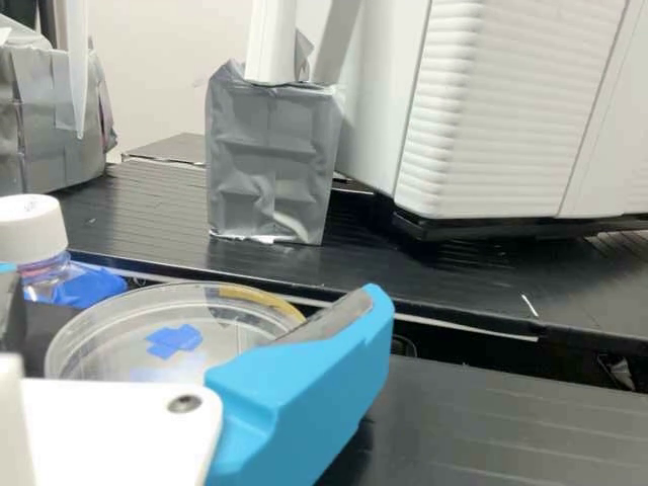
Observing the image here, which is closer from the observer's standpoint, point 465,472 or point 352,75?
point 465,472

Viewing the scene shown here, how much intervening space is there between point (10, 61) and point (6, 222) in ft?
0.64

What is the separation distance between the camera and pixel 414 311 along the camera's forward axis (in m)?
0.27

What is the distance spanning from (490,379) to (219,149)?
230 millimetres

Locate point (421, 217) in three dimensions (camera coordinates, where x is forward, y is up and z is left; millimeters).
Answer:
(315, 18, -67)

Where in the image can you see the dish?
[112, 328]

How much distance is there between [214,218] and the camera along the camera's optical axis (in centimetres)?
33.4

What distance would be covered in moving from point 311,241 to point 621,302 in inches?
8.55

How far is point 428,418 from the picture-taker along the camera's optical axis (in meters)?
0.17

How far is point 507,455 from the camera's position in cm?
15.5

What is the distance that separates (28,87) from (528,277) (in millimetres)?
403

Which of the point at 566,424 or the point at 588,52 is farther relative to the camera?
the point at 588,52

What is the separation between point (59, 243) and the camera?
225 millimetres

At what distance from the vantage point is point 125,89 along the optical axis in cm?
81.9

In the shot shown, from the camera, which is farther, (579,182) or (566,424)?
(579,182)

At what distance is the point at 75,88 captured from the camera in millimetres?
313

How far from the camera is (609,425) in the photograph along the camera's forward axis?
176 millimetres

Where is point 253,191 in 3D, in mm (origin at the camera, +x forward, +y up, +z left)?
(327, 38, 55)
